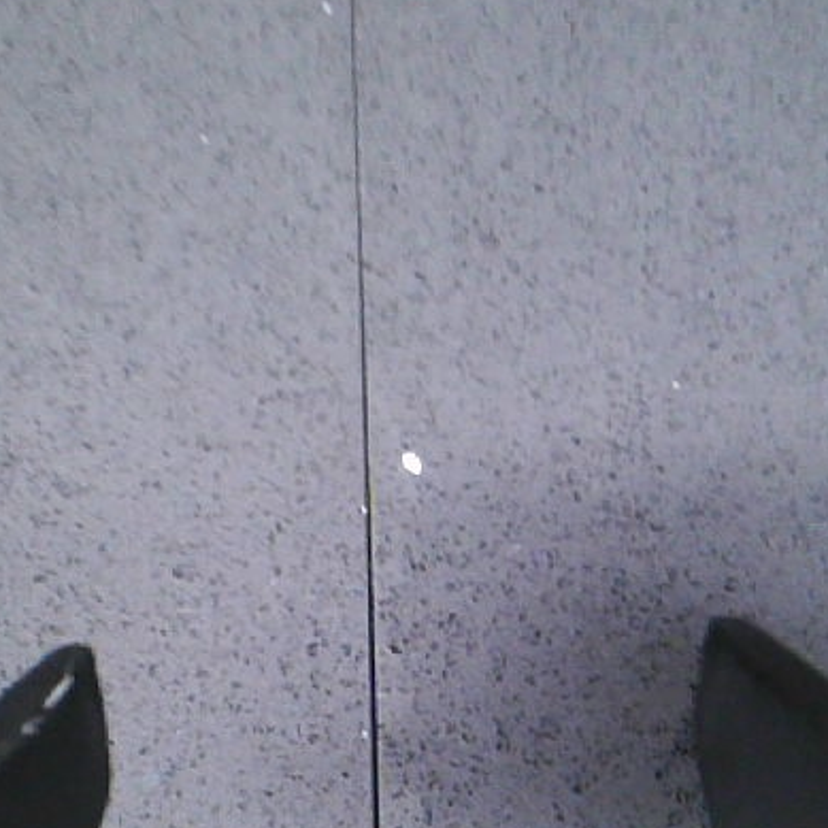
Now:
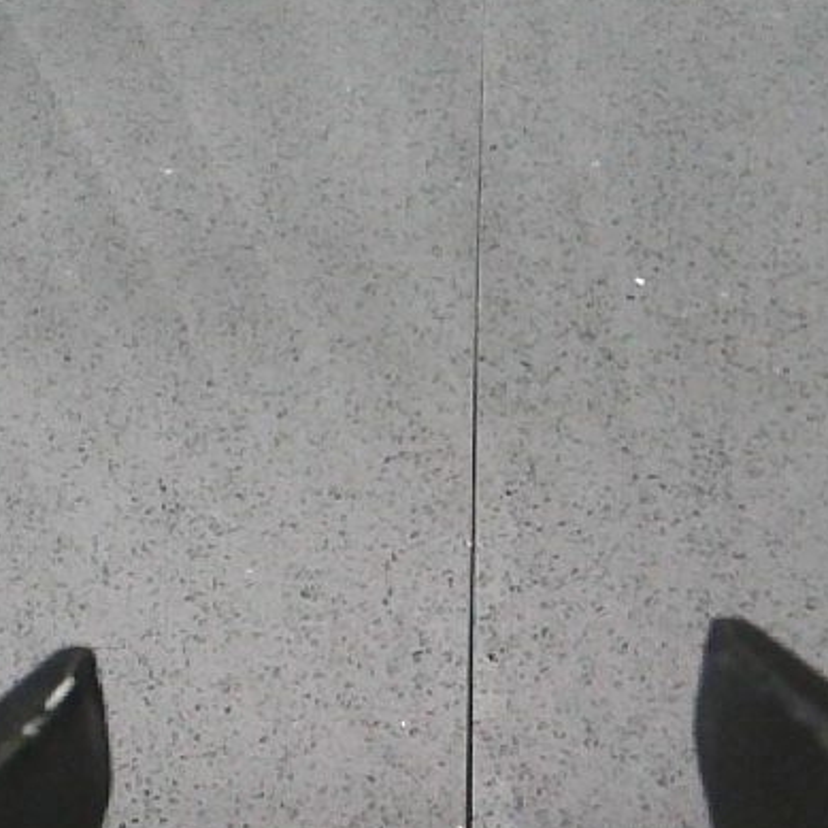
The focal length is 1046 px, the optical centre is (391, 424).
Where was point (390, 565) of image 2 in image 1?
[275, 537]
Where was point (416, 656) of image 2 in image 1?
[310, 649]
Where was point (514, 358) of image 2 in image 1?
[405, 267]
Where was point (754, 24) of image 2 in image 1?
out of view
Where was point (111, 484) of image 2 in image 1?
out of view
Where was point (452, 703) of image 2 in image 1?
[353, 704]
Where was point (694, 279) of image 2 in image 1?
[613, 167]
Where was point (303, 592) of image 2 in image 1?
[175, 571]
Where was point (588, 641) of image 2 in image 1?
[498, 630]
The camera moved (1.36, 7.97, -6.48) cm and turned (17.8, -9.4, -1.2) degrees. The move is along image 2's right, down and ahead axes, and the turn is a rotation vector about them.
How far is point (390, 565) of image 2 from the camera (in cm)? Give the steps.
In image 1: (275, 537)
Lens distortion: small
Corrected for the turn = (275, 537) rotated by (-17.8, 9.4, 1.2) degrees = (440, 887)
Parallax in y = 887 - 565 = 322 px
Pixels from centre = 887 - 424 = 463 px
Depth = (focal length * move down - pixels from centre * move ahead) / parallax = (1046 * 7.97 - 463 * (-6.48)) / 322 = (8336.62 - (-3000.24)) / 322 = 11336.86 / 322 = 35.2 cm
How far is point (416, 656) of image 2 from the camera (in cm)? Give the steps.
In image 1: (310, 649)
Lens distortion: small
Corrected for the turn = (310, 649) rotated by (-17.8, 9.4, 1.2) degrees = (475, 1027)
Parallax in y = 1027 - 656 = 371 px
Pixels from centre = 1027 - 424 = 603 px
Depth = (focal length * move down - pixels from centre * move ahead) / parallax = (1046 * 7.97 - 603 * (-6.48)) / 371 = (8336.62 - (-3907.44)) / 371 = 12244.06 / 371 = 33.0 cm
